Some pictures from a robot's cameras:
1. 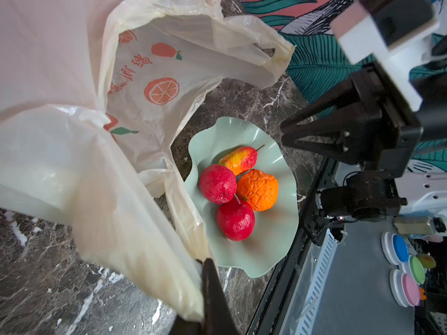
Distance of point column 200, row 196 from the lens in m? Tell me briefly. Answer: It's about 0.298 metres away.
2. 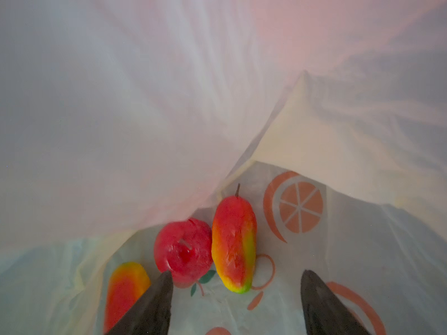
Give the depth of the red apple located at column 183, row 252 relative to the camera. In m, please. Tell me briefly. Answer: Looks like 0.197 metres.
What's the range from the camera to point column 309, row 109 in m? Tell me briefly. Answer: Depth: 0.257 metres.
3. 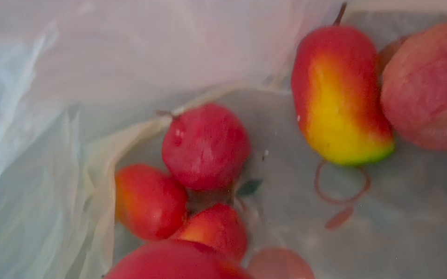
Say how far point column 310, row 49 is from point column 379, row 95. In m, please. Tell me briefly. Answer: I get 0.045 metres.
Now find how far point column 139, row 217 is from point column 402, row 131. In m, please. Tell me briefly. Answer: 0.162 metres or so.
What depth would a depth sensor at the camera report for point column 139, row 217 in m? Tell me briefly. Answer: Around 0.208 metres.
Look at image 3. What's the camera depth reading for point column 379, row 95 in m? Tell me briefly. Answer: The camera is 0.192 metres from point column 379, row 95.
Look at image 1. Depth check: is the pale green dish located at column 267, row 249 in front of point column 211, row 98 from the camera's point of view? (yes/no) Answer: yes
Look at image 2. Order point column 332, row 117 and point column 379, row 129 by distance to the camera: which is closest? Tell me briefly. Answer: That's point column 379, row 129.
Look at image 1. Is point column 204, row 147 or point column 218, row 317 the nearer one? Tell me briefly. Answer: Point column 218, row 317, it seems.
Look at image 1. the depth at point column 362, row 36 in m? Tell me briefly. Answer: Somewhere near 0.136 metres.
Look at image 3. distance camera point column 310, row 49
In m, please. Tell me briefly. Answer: About 0.205 metres from the camera.
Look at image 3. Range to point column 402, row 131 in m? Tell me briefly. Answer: It's 0.187 metres away.
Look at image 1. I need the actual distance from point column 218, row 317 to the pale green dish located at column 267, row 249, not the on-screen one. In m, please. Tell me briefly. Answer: I'd say 0.265 metres.
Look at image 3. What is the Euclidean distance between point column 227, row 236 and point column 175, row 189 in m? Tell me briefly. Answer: Somewhere around 0.048 metres.
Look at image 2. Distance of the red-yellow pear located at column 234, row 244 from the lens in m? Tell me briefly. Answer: That's 0.178 metres.
